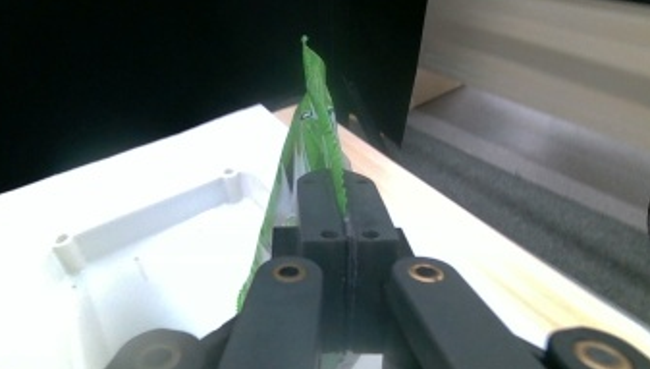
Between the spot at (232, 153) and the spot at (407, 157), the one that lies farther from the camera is the spot at (407, 157).
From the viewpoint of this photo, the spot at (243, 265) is 36.2cm away.
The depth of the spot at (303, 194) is 10.3cm.
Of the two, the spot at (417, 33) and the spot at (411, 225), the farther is the spot at (417, 33).
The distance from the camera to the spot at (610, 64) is 119.1cm.
